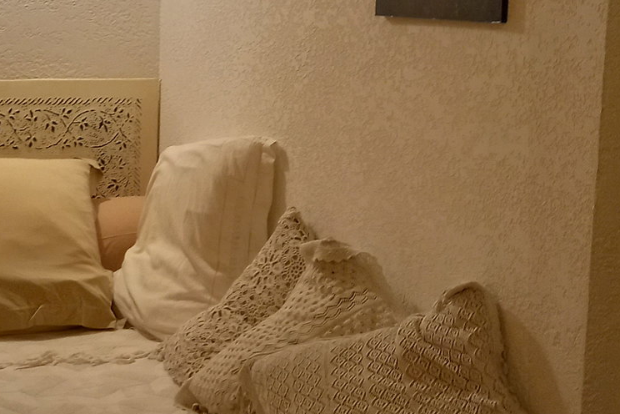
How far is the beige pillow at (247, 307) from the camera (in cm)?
241.1
